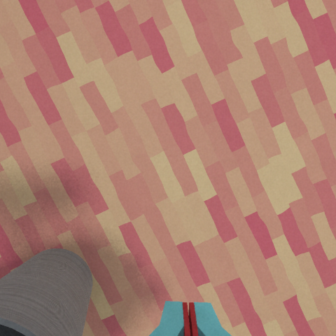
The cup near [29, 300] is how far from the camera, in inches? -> 6.2 inches.
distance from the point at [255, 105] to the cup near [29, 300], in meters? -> 0.186 meters.
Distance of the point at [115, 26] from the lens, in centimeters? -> 22.3 centimeters.
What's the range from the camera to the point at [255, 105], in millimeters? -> 232 millimeters.
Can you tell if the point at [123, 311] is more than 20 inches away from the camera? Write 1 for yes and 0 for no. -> 0
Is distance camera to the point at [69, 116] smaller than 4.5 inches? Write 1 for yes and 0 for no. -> 0
